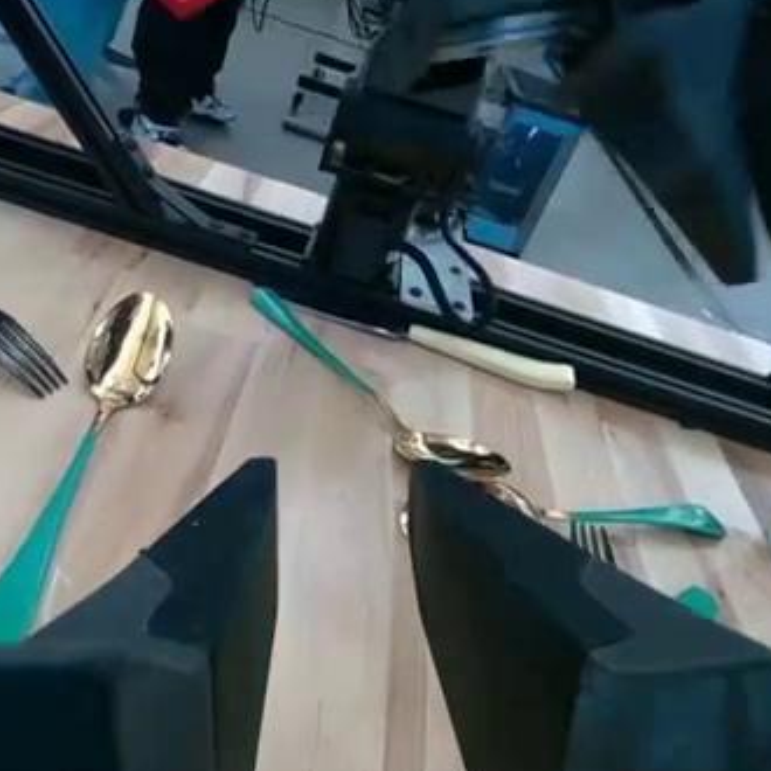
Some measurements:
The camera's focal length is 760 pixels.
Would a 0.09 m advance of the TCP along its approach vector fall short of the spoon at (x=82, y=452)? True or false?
true
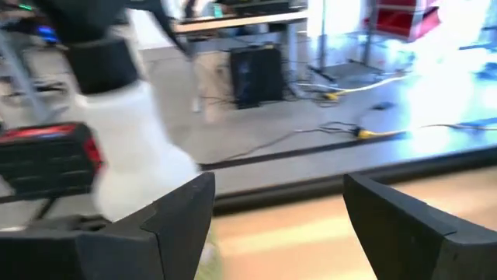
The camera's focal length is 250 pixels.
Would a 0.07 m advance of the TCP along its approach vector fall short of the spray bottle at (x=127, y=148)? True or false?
false
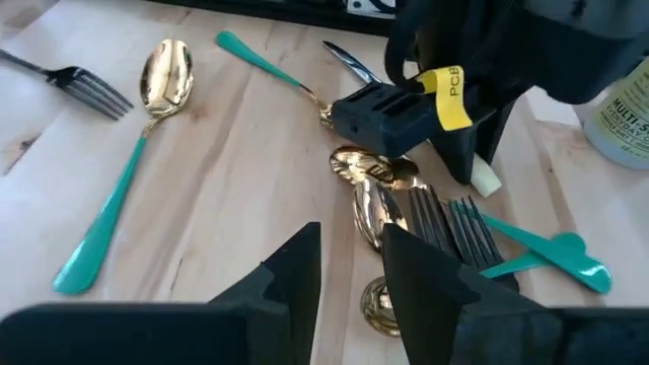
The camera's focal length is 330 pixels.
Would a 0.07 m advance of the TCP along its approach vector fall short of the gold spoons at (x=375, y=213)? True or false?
true
